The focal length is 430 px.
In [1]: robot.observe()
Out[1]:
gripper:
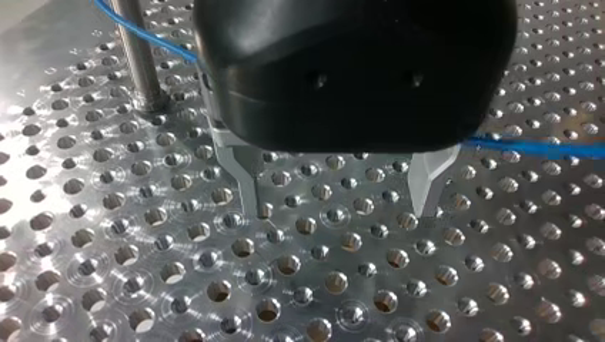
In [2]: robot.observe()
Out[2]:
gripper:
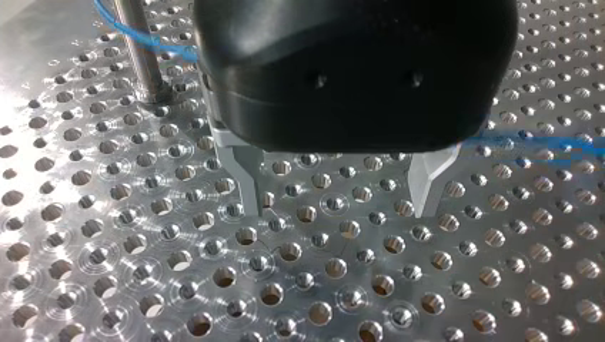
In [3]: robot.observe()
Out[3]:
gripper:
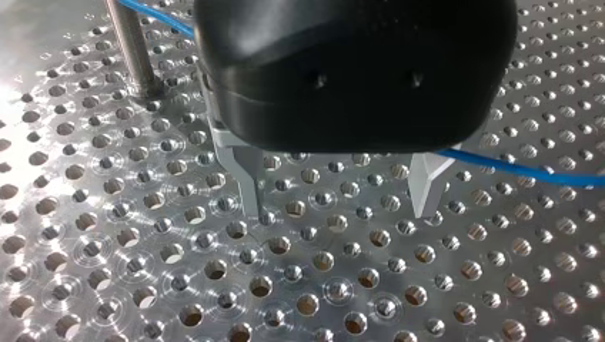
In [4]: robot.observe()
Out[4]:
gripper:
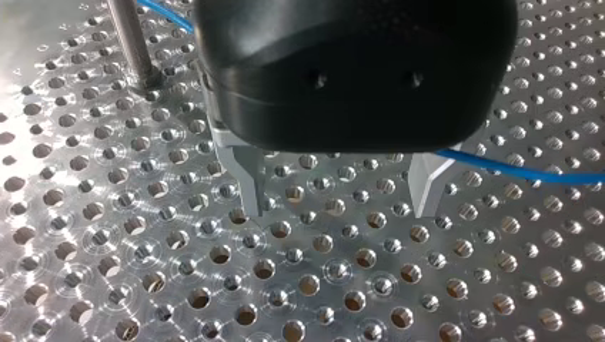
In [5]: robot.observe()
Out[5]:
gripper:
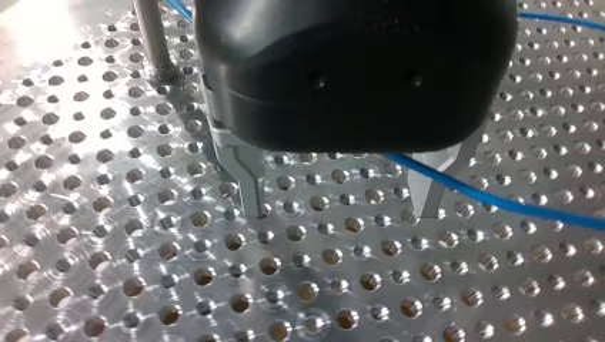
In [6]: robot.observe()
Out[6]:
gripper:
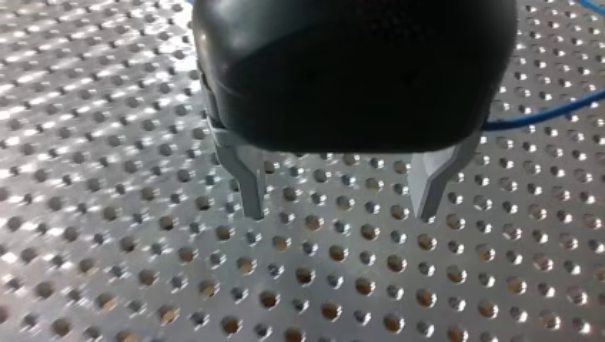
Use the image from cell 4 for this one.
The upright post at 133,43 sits 21.2 cm from the camera.
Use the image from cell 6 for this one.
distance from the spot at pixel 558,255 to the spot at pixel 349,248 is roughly 10.3 cm
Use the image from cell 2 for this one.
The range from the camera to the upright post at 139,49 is 20.3 cm.
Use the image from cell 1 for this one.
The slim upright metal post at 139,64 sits 20.2 cm from the camera.
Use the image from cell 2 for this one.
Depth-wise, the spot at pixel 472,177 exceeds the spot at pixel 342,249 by 2.9 cm.
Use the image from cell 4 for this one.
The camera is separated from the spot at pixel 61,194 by 19.7 cm.
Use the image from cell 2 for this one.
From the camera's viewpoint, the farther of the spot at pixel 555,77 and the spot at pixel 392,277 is the spot at pixel 555,77.
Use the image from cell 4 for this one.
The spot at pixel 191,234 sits 19.1 cm from the camera.
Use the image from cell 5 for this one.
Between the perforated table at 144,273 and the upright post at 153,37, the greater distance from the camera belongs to the upright post.
